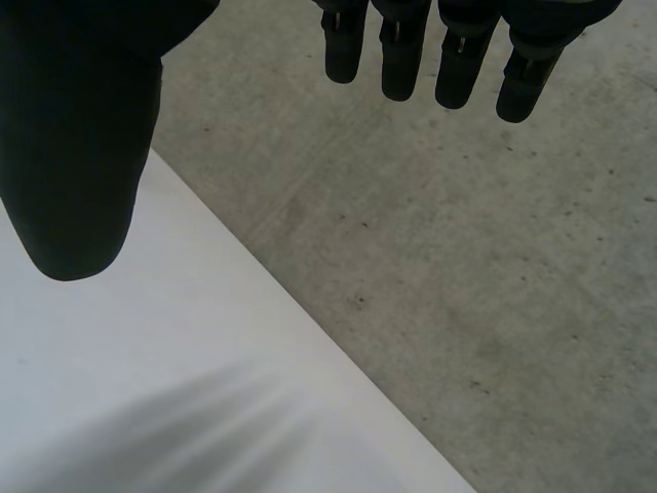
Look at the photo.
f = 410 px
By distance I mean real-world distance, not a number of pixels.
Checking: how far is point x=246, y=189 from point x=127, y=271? 36.9 cm
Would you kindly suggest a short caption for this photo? Robot hand above a white surface
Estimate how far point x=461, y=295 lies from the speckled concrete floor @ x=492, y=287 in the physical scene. 4.4 cm
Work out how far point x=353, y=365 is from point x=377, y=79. 45.5 cm
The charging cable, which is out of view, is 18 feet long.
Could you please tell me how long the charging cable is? The charging cable is 18 feet long.
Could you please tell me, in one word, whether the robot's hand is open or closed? Open
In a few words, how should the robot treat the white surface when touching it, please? Touch lightly to avoid scuffing it.
